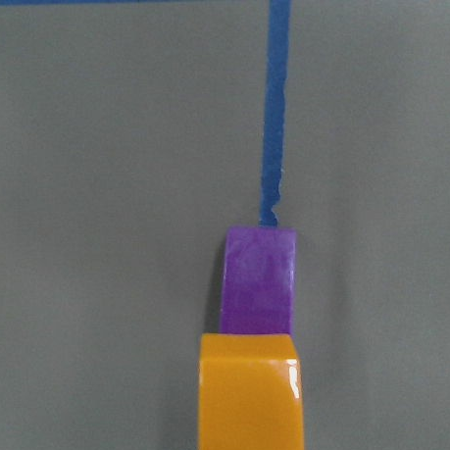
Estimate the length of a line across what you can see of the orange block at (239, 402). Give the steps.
Actual span: about 3.1 cm
Edge pixels: (199, 402), (301, 402)
Span in the image = 301 - 199 = 102 px
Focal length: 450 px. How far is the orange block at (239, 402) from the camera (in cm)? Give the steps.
Distance from the camera = focal length * actual span / span in the image = 450 * 3.1 / 102 = 13.7 cm
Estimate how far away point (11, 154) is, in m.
0.237
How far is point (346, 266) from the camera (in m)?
0.220
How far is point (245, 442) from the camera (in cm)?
13.5
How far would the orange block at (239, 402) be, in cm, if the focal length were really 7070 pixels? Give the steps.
Distance from the camera = focal length * actual span / span in the image = 7070 * 3.1 / 102 = 214.9 cm
